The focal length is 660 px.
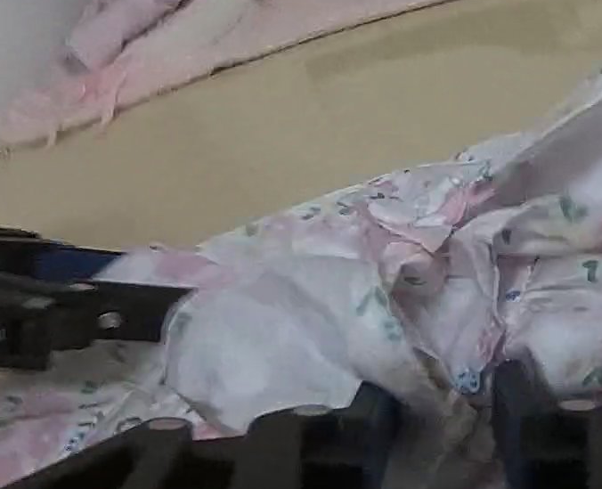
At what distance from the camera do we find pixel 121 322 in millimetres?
197

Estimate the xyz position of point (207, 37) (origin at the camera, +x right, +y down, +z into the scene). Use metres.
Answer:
(-0.084, -0.172, 0.543)

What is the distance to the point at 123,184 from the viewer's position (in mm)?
406

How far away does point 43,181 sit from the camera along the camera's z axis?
0.501m

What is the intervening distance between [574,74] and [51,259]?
9.48 inches

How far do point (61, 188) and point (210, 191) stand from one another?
0.180 m

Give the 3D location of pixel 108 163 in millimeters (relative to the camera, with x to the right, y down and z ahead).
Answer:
(-138, -55, 456)

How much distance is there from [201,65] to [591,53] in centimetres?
32.5

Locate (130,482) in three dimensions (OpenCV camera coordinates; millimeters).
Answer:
(-22, 29, 77)

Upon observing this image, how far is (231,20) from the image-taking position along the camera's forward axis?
54.3cm

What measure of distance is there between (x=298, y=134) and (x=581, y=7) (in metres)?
0.176

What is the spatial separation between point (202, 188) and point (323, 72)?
0.120 meters

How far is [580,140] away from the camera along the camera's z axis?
5.72 inches

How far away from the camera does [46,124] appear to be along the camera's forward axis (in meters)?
0.604

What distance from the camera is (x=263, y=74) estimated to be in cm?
45.8

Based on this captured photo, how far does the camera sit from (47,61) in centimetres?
76.8

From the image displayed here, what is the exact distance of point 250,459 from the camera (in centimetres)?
8.3
